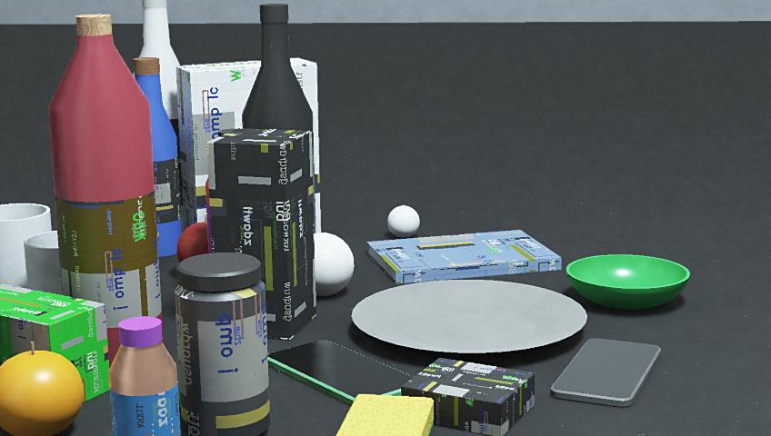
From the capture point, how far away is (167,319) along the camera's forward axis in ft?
4.20

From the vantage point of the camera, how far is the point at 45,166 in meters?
2.05

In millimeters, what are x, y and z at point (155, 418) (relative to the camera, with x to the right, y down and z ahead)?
(-163, 142, 907)

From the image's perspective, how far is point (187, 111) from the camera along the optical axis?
1497mm

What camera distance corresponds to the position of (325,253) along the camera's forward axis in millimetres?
1316

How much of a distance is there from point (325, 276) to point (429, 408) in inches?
14.05

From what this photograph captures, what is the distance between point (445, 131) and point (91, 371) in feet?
4.36

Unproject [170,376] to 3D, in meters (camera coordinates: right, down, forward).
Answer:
(-0.153, 0.113, 0.911)

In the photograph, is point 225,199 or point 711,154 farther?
point 711,154

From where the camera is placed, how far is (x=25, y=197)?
6.000 ft

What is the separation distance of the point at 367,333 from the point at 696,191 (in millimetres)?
802

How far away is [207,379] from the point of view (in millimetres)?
960

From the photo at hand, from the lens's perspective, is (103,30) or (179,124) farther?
(179,124)

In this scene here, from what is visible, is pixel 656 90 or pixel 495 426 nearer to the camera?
pixel 495 426

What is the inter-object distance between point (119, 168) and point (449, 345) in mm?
340

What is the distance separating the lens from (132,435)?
2.978 ft

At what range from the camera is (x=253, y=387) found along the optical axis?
0.97 meters
